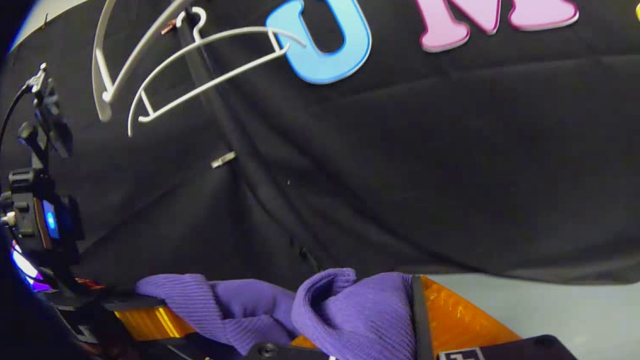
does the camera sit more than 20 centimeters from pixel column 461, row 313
No
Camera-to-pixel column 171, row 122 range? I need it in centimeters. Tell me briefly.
About 97.3 centimeters.
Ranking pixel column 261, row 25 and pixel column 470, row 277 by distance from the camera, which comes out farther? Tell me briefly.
Pixel column 470, row 277 is the farther one.
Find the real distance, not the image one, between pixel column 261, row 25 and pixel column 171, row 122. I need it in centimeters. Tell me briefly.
It's about 58.2 centimeters.
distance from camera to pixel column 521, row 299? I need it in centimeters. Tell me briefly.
Depth: 70.0 centimeters.
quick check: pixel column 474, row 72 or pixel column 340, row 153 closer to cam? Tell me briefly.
Pixel column 474, row 72, I think.
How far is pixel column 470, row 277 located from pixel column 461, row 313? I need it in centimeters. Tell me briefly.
Best guess: 105.4 centimeters.
